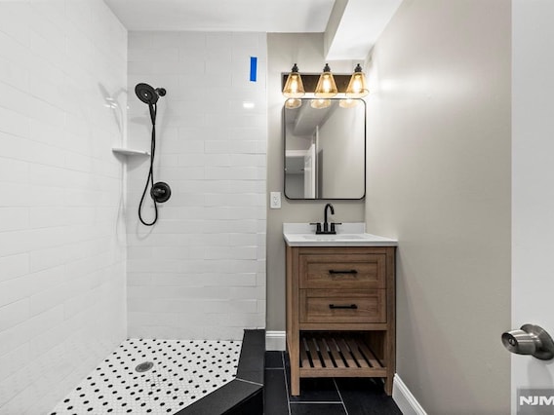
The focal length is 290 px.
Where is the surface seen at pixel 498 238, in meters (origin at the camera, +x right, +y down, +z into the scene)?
(0.71, 0.10, 0.96)

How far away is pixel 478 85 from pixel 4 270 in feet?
6.30

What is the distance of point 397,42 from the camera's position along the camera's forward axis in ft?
5.46

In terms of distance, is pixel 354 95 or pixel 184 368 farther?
pixel 354 95

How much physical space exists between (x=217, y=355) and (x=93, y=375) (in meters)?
0.72

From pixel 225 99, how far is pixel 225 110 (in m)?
0.08

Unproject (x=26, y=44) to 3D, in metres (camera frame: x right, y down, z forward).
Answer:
(-1.10, -0.72, 1.24)

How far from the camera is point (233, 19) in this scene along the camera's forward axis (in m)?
2.04

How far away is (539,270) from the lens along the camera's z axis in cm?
52

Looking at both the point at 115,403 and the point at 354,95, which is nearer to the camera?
the point at 115,403

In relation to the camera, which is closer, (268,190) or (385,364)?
(385,364)

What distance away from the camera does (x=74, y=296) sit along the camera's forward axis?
1.55 metres

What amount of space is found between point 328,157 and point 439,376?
1490 millimetres

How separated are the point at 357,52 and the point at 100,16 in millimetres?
1724

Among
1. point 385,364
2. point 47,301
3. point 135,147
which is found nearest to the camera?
point 47,301

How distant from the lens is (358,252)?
1.71 metres

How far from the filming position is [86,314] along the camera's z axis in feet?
5.43

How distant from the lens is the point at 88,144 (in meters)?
1.67

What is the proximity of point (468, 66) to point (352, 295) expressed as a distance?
1.22m

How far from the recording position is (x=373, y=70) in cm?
208

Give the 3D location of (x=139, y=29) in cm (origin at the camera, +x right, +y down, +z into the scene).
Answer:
(-102, -131, 211)

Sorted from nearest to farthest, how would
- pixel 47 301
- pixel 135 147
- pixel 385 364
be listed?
1. pixel 47 301
2. pixel 385 364
3. pixel 135 147

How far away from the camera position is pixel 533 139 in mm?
527
